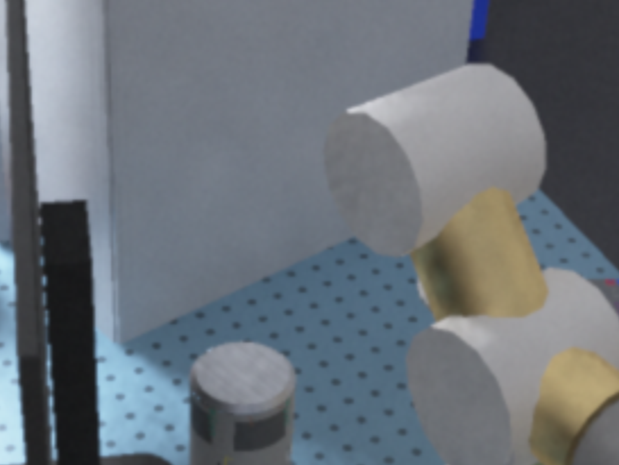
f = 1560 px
How far is pixel (236, 370) to the can located at (241, 441), in centimeters? 4.4 cm
How far is pixel (248, 457) to pixel (280, 327), in centimeters? 23.8 cm
How far is pixel (316, 339) to pixel (370, 207), in centimeters? 29.8 cm
How far is pixel (146, 44) to pixel (479, 307), in centimeters? 30.6 cm
So how far away from us is pixel (479, 307) in this picture, in centimeters? 88.8 cm
What's the camera's distance to the can located at (241, 441), in centimeters? 95.9 cm
